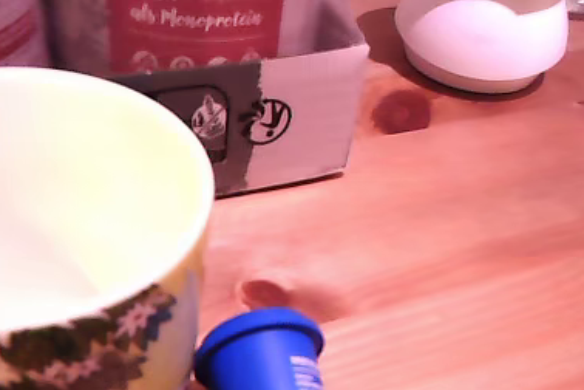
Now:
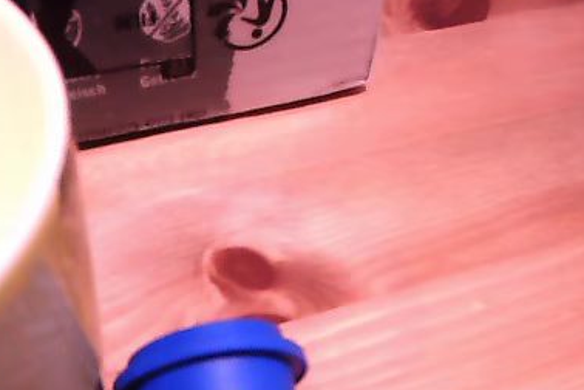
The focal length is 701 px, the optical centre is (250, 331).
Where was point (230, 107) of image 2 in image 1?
[247, 185]
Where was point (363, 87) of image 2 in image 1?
[342, 173]
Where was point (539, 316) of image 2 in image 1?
[478, 325]
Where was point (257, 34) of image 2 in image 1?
[269, 134]
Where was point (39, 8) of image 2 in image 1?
hidden
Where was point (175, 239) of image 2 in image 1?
[214, 275]
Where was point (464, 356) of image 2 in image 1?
[427, 351]
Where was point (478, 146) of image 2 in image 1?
[428, 213]
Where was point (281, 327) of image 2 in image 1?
hidden
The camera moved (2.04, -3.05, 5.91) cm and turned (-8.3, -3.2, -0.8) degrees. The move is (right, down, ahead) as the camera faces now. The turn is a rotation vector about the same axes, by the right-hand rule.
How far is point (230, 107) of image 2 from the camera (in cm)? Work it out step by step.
Same point in image 1: (247, 185)
Lens distortion: small
Without the rotation = (247, 185) rotated by (8.3, 3.2, 0.8) degrees = (290, 75)
Disparity in x = 290 - 230 = 60 px
Pixels from centre = 290 - 250 = 40 px
Depth = (focal length * move right - pixels from centre * move ahead) / disparity = (701 * 2.04 - 40 * 5.91) / 60 = (1430.04 - 236.4) / 60 = 1193.64 / 60 = 19.9 cm
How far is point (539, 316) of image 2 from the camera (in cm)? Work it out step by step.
Same point in image 1: (478, 325)
Lens distortion: small
Without the rotation = (478, 325) rotated by (8.3, 3.2, 0.8) degrees = (526, 225)
Disparity in y = 225 - 316 = -91 px
Pixels from centre = 225 - 331 = -106 px
Depth = (focal length * move down - pixels from centre * move ahead) / disparity = (701 * (-3.05) - (-106) * 5.91) / (-91) = (-2138.05 - (-626.46)) / (-91) = -1511.59 / (-91) = 16.6 cm
